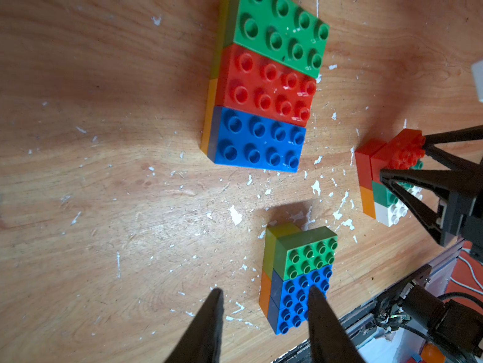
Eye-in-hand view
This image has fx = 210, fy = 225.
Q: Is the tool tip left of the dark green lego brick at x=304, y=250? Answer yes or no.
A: Yes
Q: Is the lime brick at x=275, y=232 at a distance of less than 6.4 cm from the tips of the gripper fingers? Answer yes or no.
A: No
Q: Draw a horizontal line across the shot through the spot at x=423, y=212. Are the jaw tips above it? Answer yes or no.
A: No
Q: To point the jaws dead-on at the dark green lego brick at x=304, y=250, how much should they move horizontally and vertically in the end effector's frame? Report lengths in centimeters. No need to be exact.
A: 4 cm right, then 5 cm down
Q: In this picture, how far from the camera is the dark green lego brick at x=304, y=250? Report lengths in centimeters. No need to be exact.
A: 19 cm
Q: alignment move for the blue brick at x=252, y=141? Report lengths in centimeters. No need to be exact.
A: 1 cm left, then 5 cm up
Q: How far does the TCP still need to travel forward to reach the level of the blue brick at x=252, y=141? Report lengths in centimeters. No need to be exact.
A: 7 cm
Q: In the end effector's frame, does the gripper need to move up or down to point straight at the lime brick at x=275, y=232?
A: Down
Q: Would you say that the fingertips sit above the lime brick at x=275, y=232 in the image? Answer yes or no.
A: No
